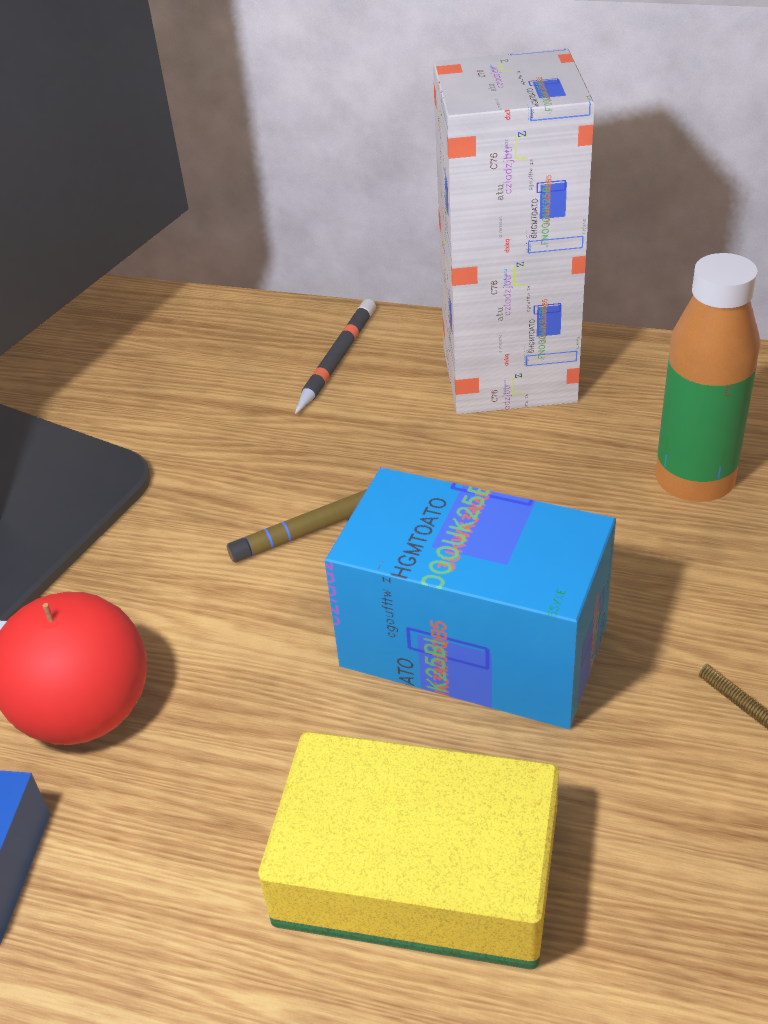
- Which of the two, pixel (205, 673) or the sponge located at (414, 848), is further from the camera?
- pixel (205, 673)
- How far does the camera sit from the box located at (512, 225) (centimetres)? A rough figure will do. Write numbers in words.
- sixty-six centimetres
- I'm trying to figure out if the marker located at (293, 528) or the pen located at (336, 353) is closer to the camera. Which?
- the marker
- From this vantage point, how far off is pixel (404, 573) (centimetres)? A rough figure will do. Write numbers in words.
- fifty-four centimetres
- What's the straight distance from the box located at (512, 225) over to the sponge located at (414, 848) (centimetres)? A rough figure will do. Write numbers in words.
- thirty-four centimetres
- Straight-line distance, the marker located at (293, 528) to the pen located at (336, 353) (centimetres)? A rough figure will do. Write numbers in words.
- sixteen centimetres
